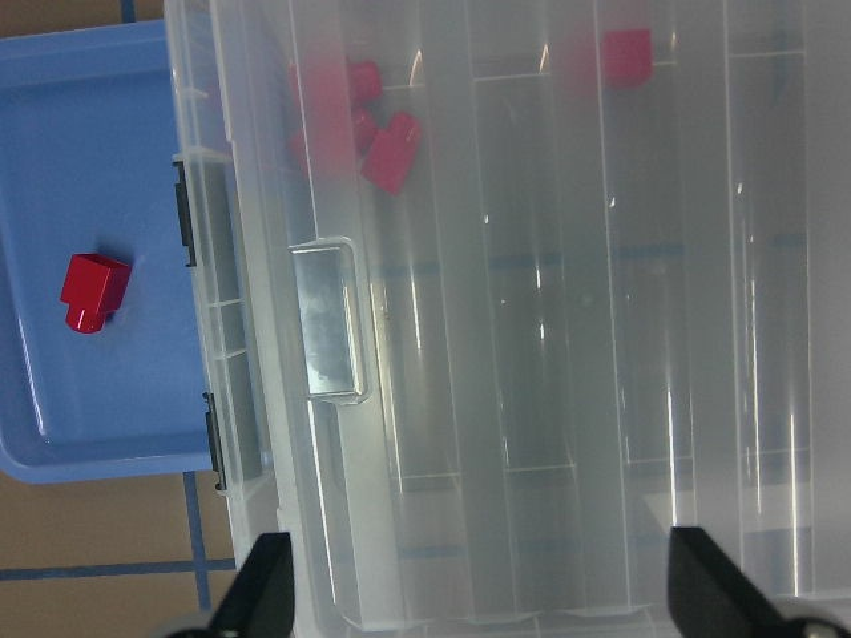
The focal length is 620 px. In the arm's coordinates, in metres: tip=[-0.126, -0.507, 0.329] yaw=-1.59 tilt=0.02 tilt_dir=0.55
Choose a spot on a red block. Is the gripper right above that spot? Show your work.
Red block: pixel (93, 294)
Going straight down, the gripper lands at: (453, 354)
Gap right in the image: about -0.270 m
Gap up in the image: about 0.054 m
Image right, in the arm's axes = (cos(yaw), sin(yaw)) = (cos(-1.59), sin(-1.59)) = (-0.019, -1.000)
Image up, in the arm's axes = (-sin(yaw), cos(yaw)) = (1.000, -0.019)
Move = gap right * image right + gap up * image up = -0.270 * (-0.019, -1.000) + 0.054 * (1.000, -0.019) = (0.059, 0.269) m
Goal = tip + move = (-0.126, -0.507) + (0.059, 0.269) = (-0.067, -0.238) m
Length of the move = sqrt(0.059^2 + 0.269^2) = 0.275 m
Lined up (within 0.02 m)? 0.275 >= 0.02, so no
